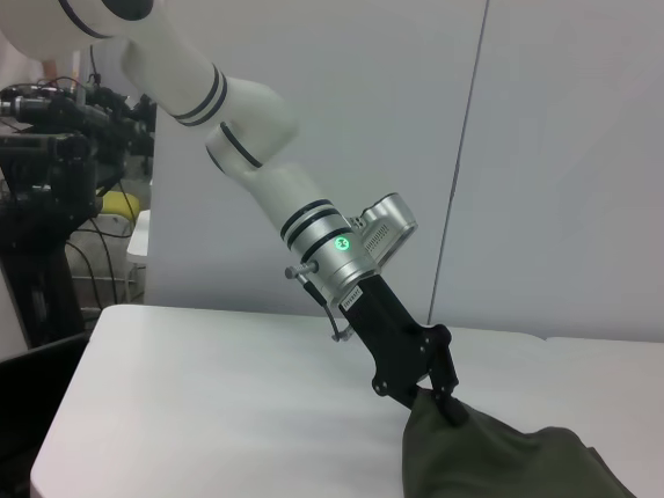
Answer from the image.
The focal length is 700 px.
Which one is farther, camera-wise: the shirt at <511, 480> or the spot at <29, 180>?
the spot at <29, 180>

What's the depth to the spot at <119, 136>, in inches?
68.6 inches

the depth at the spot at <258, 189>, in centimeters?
63.4 centimeters

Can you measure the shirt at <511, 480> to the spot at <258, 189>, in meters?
0.331 meters

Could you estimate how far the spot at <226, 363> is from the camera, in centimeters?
78.1 centimeters

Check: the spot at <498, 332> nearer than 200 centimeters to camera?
yep

